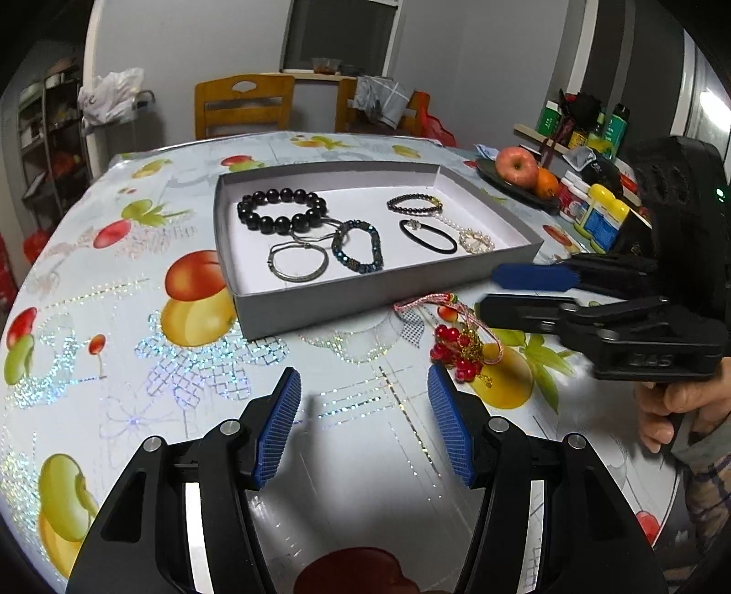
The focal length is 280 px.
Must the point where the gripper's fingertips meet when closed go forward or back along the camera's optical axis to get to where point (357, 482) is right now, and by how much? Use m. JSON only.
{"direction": "back", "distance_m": 0.018}

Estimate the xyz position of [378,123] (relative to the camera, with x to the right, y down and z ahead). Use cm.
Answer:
(5.3, -78.2, 105.4)

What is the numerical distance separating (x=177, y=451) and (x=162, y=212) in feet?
0.937

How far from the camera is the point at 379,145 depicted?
52.7 cm

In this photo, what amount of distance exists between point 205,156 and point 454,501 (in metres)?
0.541

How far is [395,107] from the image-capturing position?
1.008 metres

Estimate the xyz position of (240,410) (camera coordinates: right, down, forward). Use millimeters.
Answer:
(-65, 55, 127)

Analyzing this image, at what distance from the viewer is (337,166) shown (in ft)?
0.977

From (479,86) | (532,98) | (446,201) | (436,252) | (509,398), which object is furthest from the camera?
(479,86)

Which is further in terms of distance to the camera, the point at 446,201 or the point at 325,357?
the point at 446,201

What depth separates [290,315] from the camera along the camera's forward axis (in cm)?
15.6

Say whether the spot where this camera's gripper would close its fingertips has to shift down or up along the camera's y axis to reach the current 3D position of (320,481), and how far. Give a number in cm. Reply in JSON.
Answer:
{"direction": "down", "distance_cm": 4.8}

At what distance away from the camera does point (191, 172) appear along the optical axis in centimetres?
32.7

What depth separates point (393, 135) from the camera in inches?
43.66

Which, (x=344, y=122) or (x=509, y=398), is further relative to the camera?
(x=344, y=122)

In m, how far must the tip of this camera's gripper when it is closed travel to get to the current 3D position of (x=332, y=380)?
0.028

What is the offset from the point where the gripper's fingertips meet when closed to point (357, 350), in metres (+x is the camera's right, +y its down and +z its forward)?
(-0.005, -0.006, 0.037)

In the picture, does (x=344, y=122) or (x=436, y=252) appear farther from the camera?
(x=344, y=122)

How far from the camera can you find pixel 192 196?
274mm

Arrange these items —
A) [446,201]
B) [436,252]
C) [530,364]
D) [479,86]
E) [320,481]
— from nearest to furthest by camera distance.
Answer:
[320,481] → [530,364] → [436,252] → [446,201] → [479,86]

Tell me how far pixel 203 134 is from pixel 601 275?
1278 mm

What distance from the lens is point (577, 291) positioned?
0.267 metres

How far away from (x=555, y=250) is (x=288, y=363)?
15.00 inches

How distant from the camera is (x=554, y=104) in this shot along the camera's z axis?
2.259ft

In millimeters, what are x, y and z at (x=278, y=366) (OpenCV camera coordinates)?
(-49, 36, 150)

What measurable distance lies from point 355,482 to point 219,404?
7.9 cm

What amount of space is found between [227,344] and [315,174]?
22.0 centimetres
